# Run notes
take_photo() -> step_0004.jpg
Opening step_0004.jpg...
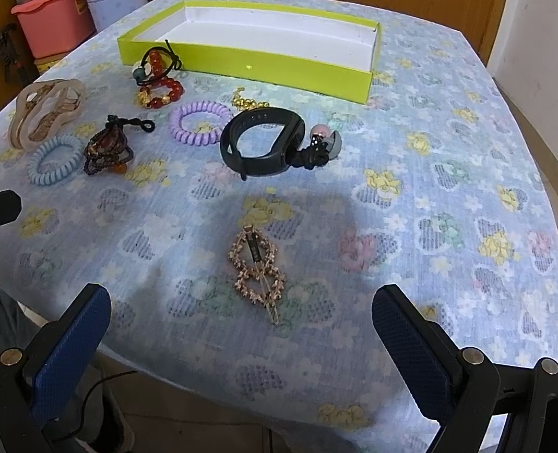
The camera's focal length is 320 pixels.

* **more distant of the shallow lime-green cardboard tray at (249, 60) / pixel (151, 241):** the shallow lime-green cardboard tray at (249, 60)
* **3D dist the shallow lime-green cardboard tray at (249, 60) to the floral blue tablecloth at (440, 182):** 0.20 m
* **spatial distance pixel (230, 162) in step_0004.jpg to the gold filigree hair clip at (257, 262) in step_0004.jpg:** 0.07 m
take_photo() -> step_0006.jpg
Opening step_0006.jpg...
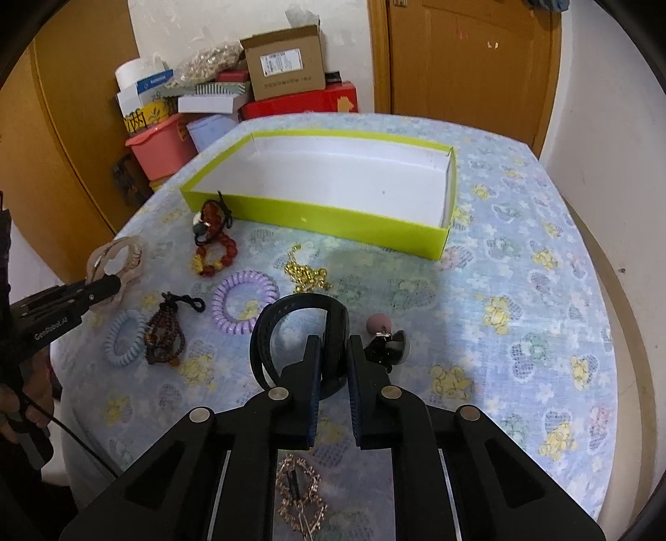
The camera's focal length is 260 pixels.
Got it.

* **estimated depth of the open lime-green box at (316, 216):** 0.20 m
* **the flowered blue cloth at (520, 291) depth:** 0.16 m
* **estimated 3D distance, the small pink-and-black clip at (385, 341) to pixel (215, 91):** 0.88 m
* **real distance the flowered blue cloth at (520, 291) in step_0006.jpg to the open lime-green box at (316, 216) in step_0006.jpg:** 0.18 m
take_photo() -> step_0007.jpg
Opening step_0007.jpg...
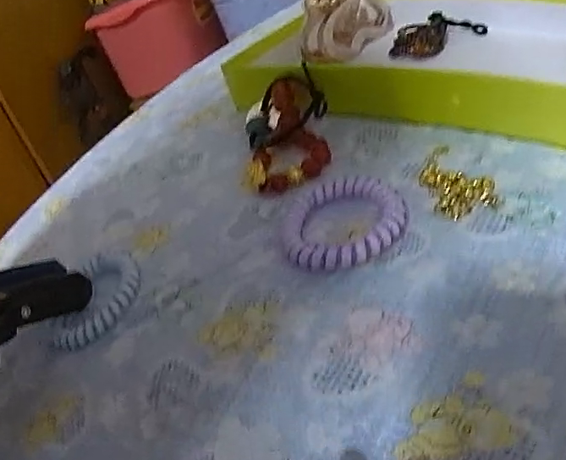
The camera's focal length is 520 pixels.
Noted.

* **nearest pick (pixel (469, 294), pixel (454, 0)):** pixel (469, 294)
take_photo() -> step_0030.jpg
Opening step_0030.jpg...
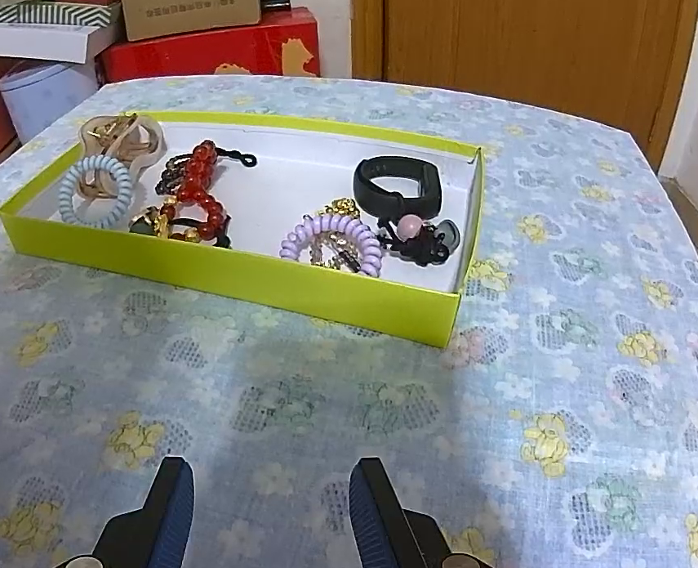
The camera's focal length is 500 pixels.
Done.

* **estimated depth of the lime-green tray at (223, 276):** 0.24 m
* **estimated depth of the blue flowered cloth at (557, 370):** 0.22 m
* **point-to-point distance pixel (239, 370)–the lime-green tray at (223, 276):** 0.05 m
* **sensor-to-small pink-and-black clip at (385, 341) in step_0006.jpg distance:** 0.14 m
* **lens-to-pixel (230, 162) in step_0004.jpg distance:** 0.21 m
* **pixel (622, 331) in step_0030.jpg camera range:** 0.24 m
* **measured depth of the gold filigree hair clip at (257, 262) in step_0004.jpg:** 0.17 m
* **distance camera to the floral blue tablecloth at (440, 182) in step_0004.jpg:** 0.22 m
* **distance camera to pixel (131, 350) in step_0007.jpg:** 0.20 m
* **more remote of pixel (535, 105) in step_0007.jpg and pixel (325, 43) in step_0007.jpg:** pixel (325, 43) in step_0007.jpg
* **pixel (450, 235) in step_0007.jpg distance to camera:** 0.19 m
